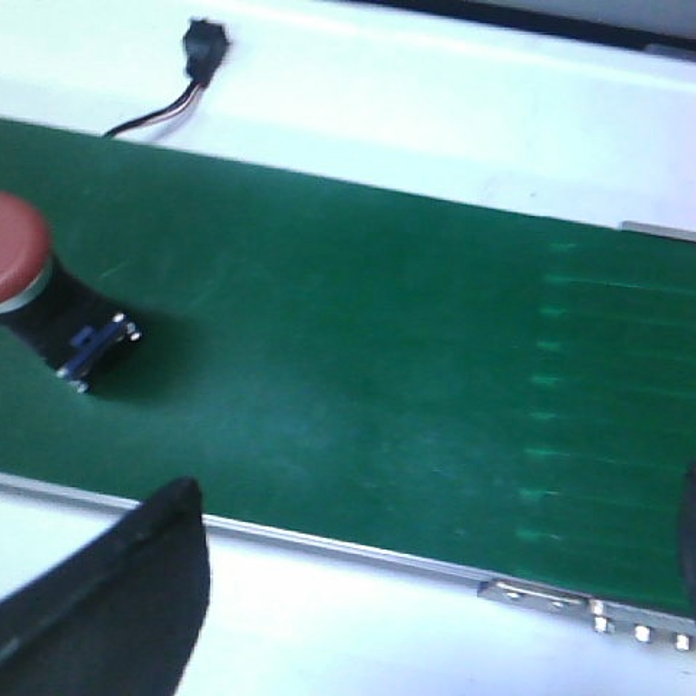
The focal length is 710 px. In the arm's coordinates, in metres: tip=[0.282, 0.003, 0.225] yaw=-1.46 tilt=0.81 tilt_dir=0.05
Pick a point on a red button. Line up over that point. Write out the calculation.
Red button: at (15, 242)
Going straight down, the gripper lands at: (428, 621)
Error right in the image ≈ -0.121 m
Error up in the image ≈ 0.094 m
Image right, in the arm's axes = (cos(yaw), sin(yaw)) = (cos(-1.46), sin(-1.46)) = (0.111, -0.994)
Image up, in the arm's axes = (-sin(yaw), cos(yaw)) = (0.994, 0.111)
Move = error right × image right + error up × image up = -0.121 × (0.111, -0.994) + 0.094 × (0.994, 0.111) = (0.080, 0.131) m
Goal = tip + move = (0.282, 0.003) + (0.080, 0.131) = (0.362, 0.134) m
Distance to move = √(0.080² + 0.131²) = 0.153 m
Lined up before the move (within 0.02 m)? 0.153 ≥ 0.02, so no
